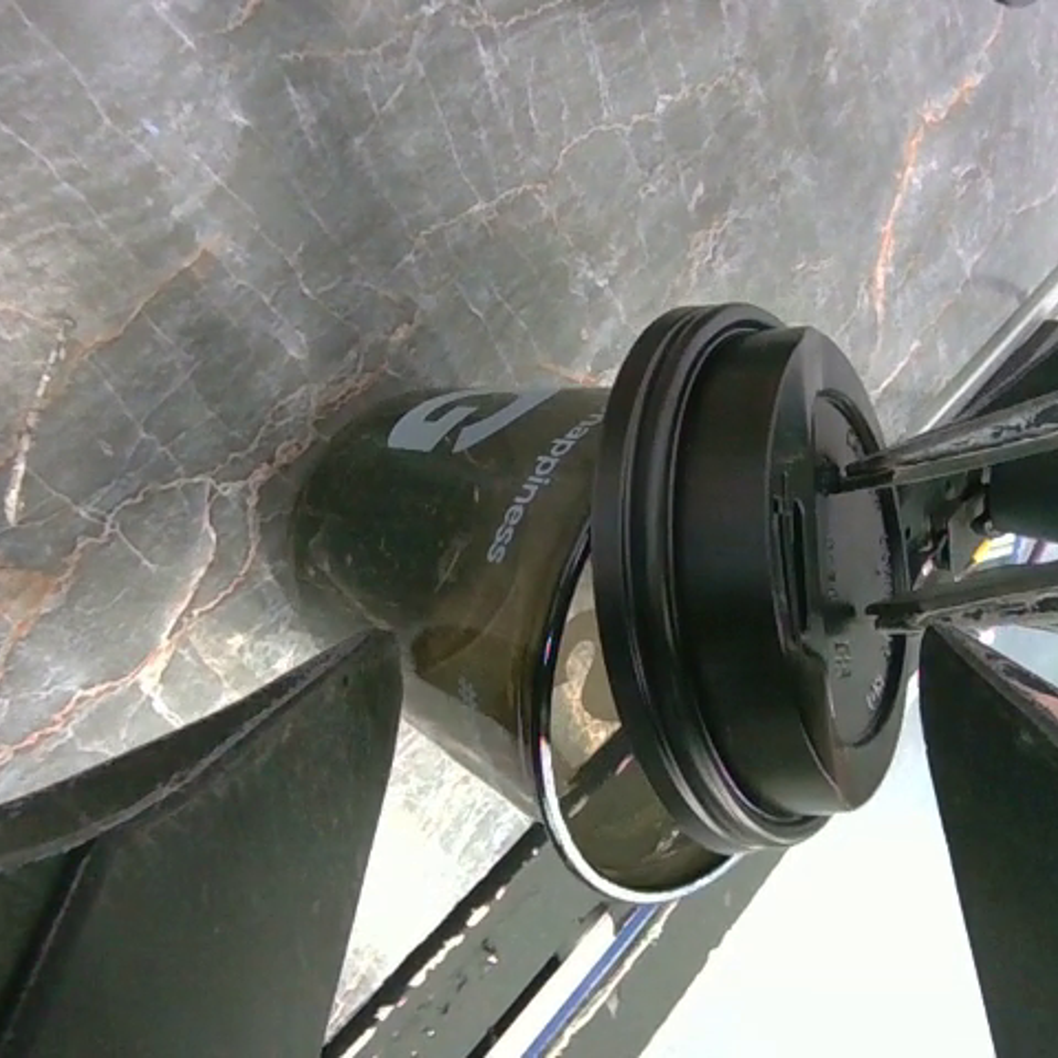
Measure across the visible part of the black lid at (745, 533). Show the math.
True size ≈ 8.2 cm
Opposite edges: (725, 307), (774, 845)
Size in pixels = √((774 − 725)² + (845 − 307)²) = 540 px
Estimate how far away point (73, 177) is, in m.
0.153
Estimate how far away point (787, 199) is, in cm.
30.6
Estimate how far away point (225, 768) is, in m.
0.092
